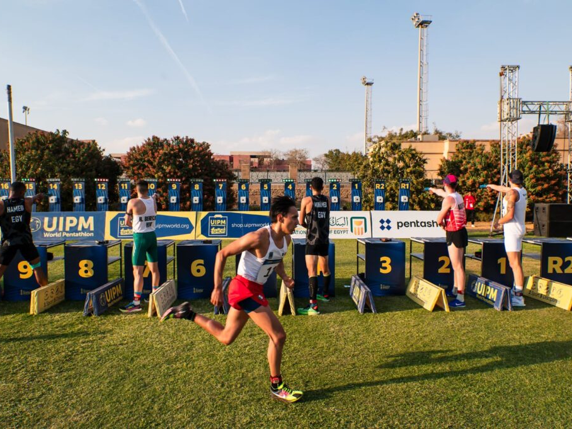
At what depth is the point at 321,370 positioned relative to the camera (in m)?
3.80

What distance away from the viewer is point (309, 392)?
3.41 meters

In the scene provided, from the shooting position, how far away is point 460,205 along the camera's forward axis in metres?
5.75

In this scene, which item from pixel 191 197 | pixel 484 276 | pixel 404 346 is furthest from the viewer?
pixel 191 197

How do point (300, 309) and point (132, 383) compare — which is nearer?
point (132, 383)

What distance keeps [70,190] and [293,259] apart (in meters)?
19.1

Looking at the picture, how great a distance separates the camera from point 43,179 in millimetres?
20545

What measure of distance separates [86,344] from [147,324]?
2.72 ft

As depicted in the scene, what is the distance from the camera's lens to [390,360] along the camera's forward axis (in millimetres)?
4045

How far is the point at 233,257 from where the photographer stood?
384 inches

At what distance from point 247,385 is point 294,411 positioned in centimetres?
58

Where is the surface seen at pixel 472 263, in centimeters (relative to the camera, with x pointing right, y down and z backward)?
(453, 118, -961)

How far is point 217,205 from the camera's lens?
1713 cm

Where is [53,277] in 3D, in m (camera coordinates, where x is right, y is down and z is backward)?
(-4.61, 1.25, -7.76)

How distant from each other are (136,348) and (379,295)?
392cm

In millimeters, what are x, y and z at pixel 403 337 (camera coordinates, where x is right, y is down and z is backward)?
(1398, 1462, -4691)

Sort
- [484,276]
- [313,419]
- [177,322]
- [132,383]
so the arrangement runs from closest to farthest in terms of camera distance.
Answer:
[313,419] < [132,383] < [177,322] < [484,276]

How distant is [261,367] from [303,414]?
89 centimetres

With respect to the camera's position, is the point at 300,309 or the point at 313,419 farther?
the point at 300,309

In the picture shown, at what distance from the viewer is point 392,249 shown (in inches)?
259

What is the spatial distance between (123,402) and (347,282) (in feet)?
16.4

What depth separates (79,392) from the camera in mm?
3374
